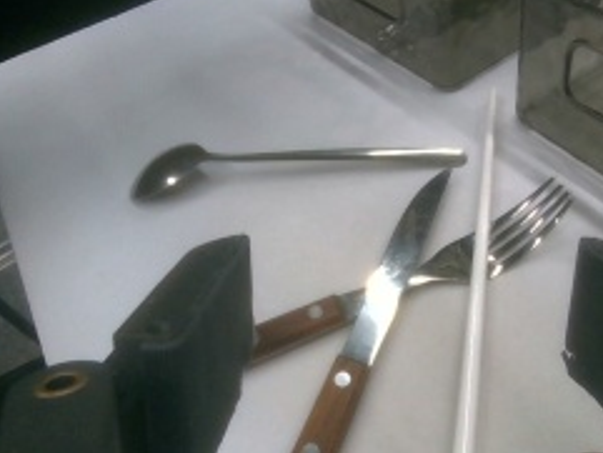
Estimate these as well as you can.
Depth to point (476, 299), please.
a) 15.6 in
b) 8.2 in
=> b)
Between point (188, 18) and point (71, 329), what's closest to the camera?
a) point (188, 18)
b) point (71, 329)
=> b)
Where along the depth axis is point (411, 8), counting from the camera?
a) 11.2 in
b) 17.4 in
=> a)
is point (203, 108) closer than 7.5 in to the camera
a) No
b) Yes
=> a)
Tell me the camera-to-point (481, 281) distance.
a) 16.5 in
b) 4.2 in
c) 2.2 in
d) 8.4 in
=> d)
